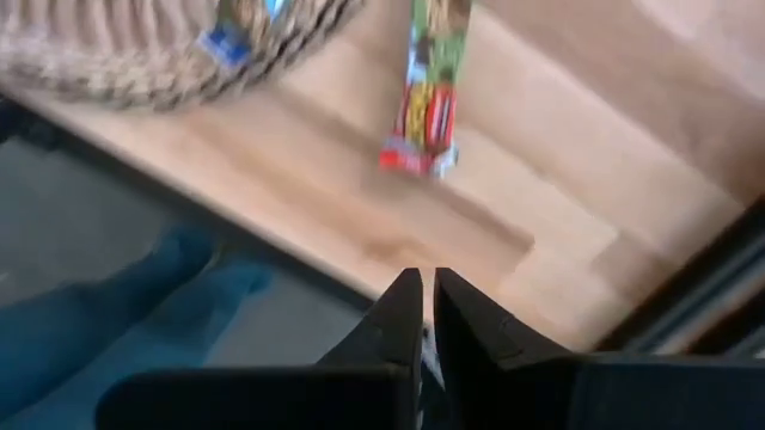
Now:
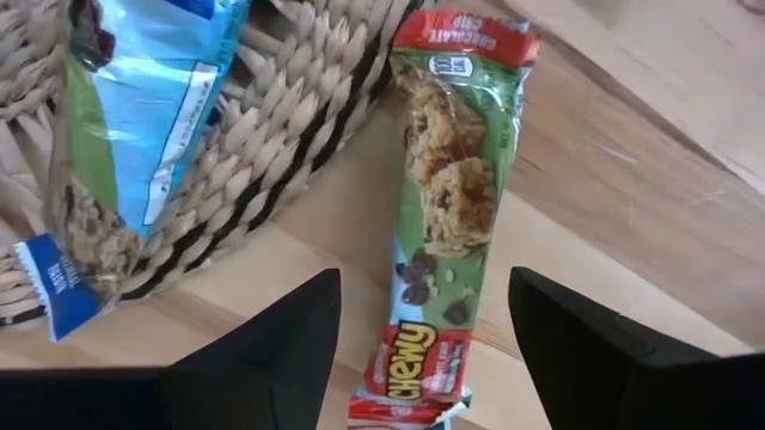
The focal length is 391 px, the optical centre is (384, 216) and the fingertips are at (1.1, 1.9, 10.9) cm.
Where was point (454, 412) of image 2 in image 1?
[446, 167]
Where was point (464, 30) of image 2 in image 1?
out of view
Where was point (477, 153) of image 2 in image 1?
out of view
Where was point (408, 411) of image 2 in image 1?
[417, 160]
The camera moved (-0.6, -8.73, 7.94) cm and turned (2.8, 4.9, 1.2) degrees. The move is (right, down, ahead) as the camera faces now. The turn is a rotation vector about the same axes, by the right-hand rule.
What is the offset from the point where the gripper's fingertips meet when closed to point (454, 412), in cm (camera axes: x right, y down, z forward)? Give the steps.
In image 1: (446, 167)
Lens distortion: small
Corrected for the turn = (446, 167) rotated by (-2.8, -4.9, -1.2) degrees = (411, 186)
Parallax in y = 186 - 412 = -226 px
Pixels from centre = 186 - 216 = -30 px
Depth = (focal length * move down - pixels from centre * move ahead) / parallax = (391 * (-8.73) - (-30) * 7.94) / (-226) = (-3413.43 - (-238.2)) / (-226) = -3175.23 / (-226) = 14.0 cm
Right of the camera = (x - centre x) * depth / focal length = (454 - 384) * 14.0 / 391 = 2.5 cm
Down from the camera = (y - centre y) * depth / focal length = (412 - 216) * 14.0 / 391 = 7.0 cm
Offset = (right, down, depth) - fingertips = (2.5, 7.0, 14.0) - (1.1, 1.9, 10.9) = (1.4, 5.1, 3.1) cm
Between the fingers? no
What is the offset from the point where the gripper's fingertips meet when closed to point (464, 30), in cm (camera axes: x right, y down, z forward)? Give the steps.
In image 1: out of view, so can't triangulate
Estimated depth ≈ 9.8 cm
Right of the camera = (x - centre x) * depth / focal length = (464 - 384) * 9.8 / 391 = 2.0 cm
Down from the camera = (y - centre y) * depth / focal length = (30 - 216) * 9.8 / 391 = -4.7 cm
Offset = (right, down, depth) - fingertips = (2.0, -4.7, 9.8) - (1.1, 1.9, 10.9) = (0.9, -6.6, -1.1) cm
Between the fingers? no
